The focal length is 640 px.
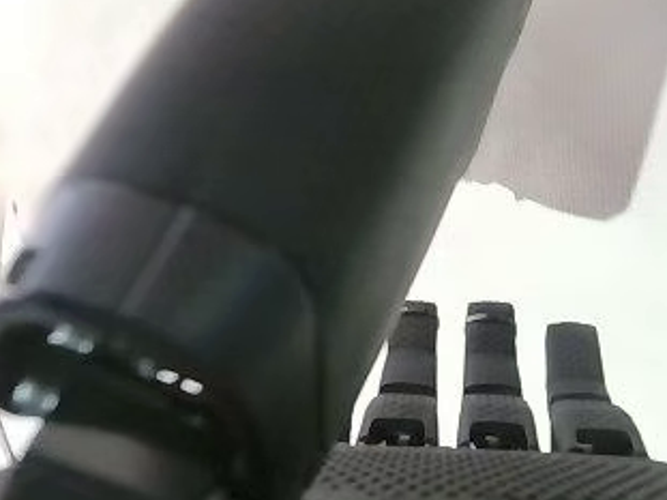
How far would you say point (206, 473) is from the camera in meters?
0.05

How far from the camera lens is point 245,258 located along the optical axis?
0.05 m

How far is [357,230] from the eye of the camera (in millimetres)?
57

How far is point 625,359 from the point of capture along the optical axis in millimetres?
282

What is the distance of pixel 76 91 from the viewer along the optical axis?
0.71 m

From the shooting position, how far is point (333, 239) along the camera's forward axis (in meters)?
0.06
